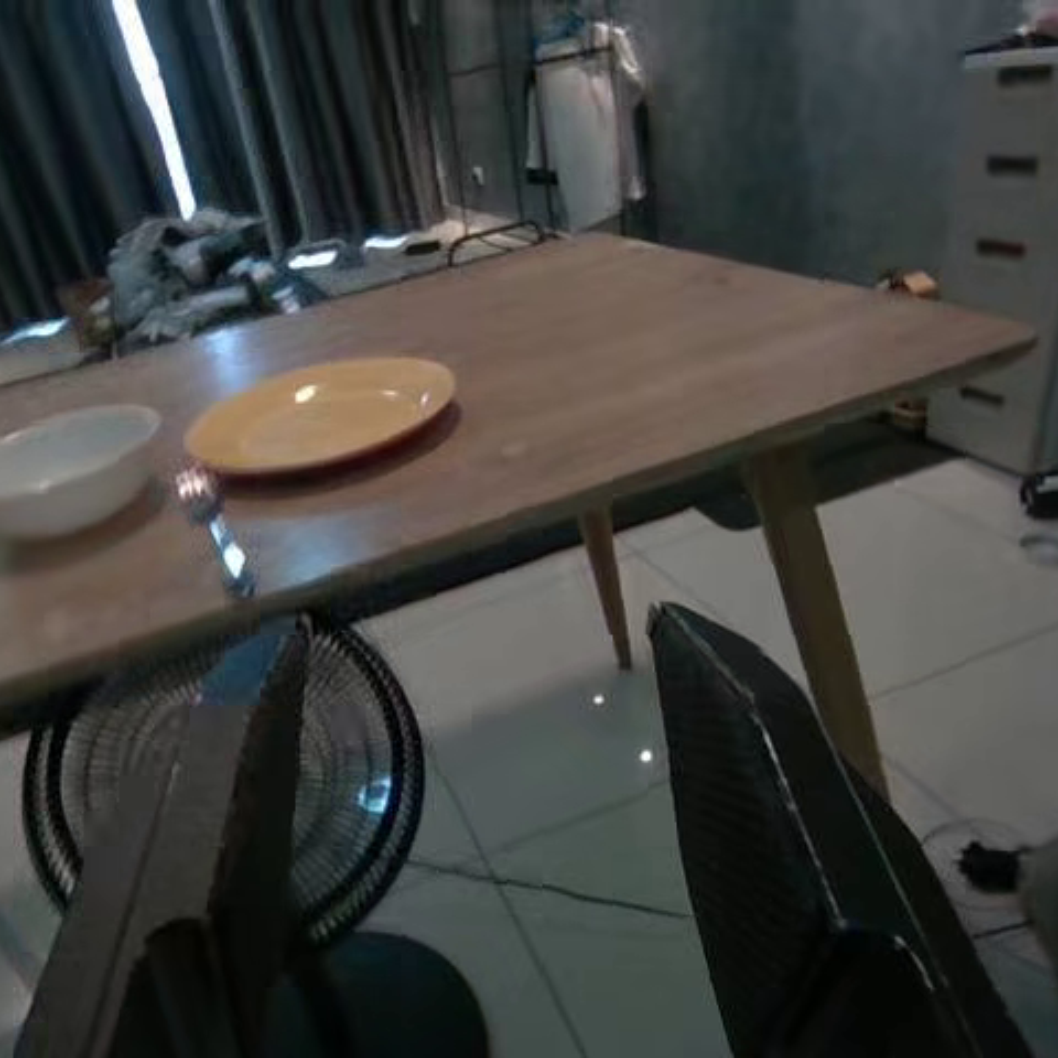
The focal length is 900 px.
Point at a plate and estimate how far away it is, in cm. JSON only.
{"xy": [329, 413], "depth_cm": 72.0}
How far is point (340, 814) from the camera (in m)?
0.791
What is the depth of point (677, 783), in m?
0.098
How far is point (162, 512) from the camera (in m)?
0.625
